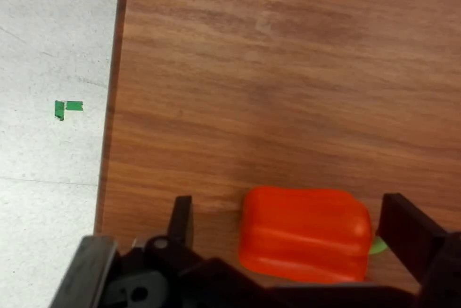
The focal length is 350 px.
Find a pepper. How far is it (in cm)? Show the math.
Pixel: (306, 231)
Edges: (239, 232), (372, 238)
Size in the image = sqrt((372 - 239)^2 + (238 - 232)^2) = 133 px
Actual size: about 6.0 cm
Distance from the camera = focal length * actual size / size in the image = 350 * 6.0 / 133 = 15.8 cm
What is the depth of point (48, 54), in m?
0.851
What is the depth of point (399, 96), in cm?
18.5
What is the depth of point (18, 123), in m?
0.862
